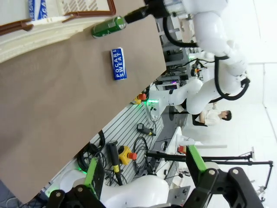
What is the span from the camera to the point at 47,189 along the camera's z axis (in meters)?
0.47

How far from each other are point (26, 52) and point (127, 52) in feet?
1.64

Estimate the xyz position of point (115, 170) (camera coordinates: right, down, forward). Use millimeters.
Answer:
(-134, 308, 775)

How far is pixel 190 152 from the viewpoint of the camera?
0.427 feet

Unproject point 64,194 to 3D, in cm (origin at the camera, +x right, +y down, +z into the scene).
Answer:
(-4.9, 5.3, 8.2)

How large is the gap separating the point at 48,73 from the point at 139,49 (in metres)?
0.57

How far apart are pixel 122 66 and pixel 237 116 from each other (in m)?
4.13

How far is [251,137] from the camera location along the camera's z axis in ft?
9.16

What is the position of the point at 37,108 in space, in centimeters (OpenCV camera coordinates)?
(-28.4, -1.0, 36.1)

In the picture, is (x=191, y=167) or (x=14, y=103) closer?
(x=191, y=167)

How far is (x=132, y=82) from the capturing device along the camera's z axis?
2.547 ft

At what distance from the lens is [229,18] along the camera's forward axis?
3.27 metres

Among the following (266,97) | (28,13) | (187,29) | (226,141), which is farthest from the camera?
(266,97)

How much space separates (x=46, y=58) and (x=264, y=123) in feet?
13.66

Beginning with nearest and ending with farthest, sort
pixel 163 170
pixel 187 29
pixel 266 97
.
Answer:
pixel 163 170 → pixel 187 29 → pixel 266 97

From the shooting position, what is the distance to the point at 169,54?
10.377 ft

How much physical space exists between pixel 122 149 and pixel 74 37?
0.63m

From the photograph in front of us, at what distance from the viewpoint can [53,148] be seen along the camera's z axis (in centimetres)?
40.4

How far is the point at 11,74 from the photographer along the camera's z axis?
0.28 meters

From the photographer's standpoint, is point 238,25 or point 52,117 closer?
point 52,117

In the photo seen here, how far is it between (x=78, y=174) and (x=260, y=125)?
12.836ft

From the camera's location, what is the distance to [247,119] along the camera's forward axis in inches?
134.74

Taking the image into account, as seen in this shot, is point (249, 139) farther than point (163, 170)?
Yes
